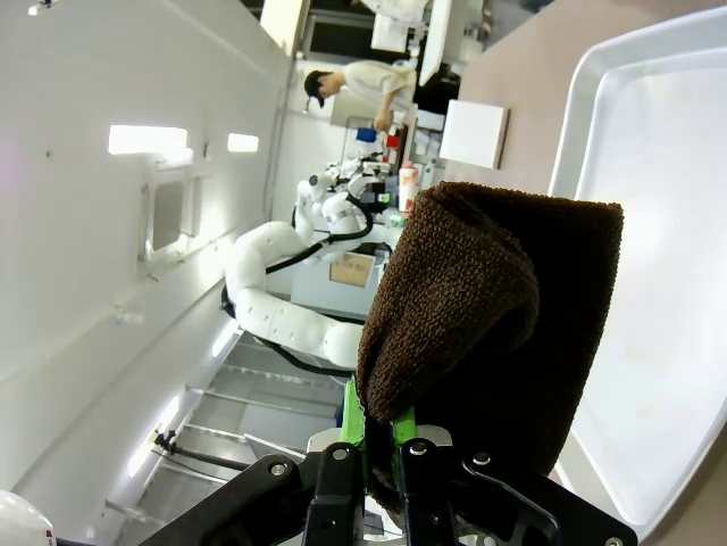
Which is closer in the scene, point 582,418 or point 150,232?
point 582,418

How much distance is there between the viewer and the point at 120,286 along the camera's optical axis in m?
2.44

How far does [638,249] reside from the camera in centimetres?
27.4

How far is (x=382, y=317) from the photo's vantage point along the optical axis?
11.7 centimetres

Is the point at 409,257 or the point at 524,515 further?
the point at 409,257

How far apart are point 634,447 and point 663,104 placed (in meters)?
0.26

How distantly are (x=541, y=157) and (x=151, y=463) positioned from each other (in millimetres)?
3525

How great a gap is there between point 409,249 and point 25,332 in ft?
7.23

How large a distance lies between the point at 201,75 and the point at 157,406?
9.236ft

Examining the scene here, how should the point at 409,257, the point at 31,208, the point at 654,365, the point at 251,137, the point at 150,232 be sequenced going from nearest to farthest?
1. the point at 409,257
2. the point at 654,365
3. the point at 31,208
4. the point at 150,232
5. the point at 251,137

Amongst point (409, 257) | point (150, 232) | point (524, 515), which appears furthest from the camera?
point (150, 232)

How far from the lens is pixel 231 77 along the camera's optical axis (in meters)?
3.64

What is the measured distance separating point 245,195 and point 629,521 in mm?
4925

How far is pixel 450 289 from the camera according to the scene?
0.11 metres

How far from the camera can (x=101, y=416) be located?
226.2 centimetres

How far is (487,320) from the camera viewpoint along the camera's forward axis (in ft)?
0.34

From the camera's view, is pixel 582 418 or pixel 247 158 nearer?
pixel 582 418

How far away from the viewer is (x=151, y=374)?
2992 millimetres

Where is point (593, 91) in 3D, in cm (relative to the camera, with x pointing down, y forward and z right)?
(-19.2, 34.5, 23.4)

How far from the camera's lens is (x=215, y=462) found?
0.74m

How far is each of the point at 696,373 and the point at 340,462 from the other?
231mm

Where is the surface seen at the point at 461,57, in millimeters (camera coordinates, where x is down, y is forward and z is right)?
(-1114, 1828, 492)

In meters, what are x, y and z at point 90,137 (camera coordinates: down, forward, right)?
(-0.795, 1.851, -1.509)
